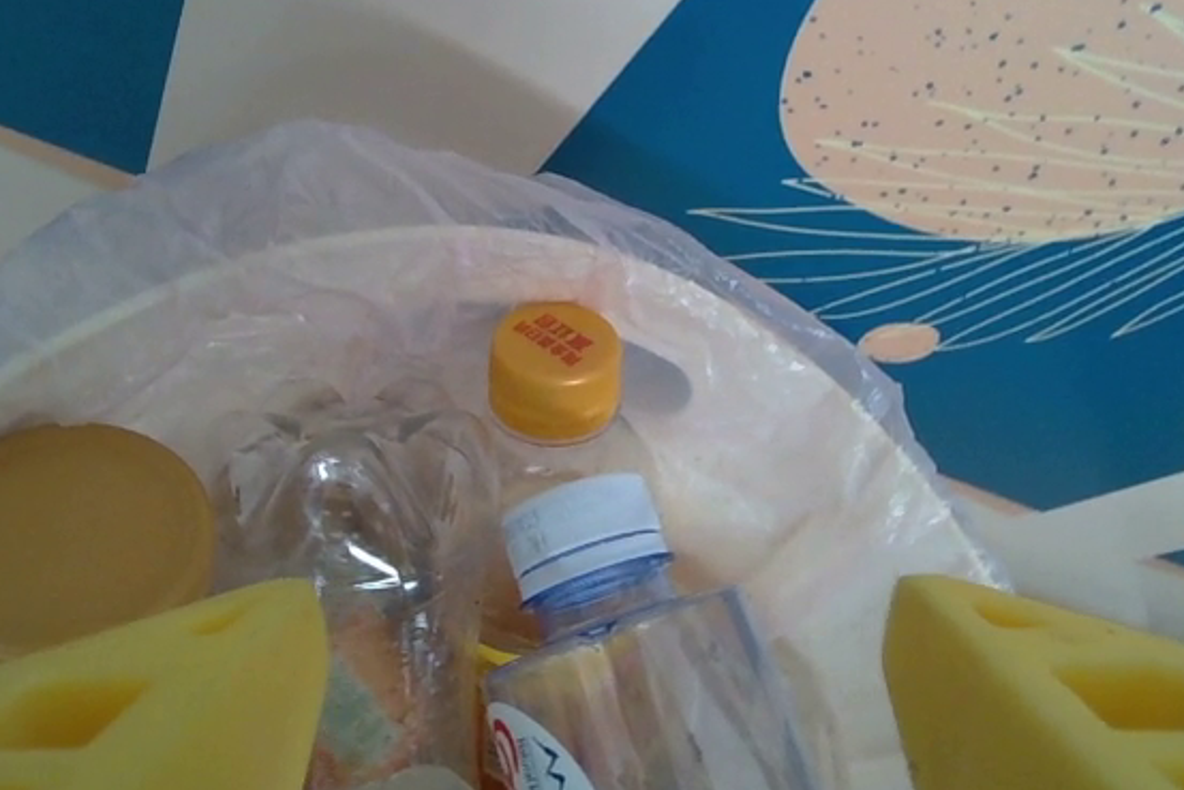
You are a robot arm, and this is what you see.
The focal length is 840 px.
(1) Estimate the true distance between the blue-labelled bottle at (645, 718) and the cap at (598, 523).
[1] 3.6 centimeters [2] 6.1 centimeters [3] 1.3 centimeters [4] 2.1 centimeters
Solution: [1]
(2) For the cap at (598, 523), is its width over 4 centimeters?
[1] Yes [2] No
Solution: [2]
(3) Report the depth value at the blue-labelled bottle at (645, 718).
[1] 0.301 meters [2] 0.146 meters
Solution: [2]
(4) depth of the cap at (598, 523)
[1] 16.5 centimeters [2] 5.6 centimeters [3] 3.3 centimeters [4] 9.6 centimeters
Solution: [1]
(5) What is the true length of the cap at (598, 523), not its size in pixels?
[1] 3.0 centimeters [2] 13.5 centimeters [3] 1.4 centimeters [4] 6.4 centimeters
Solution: [1]
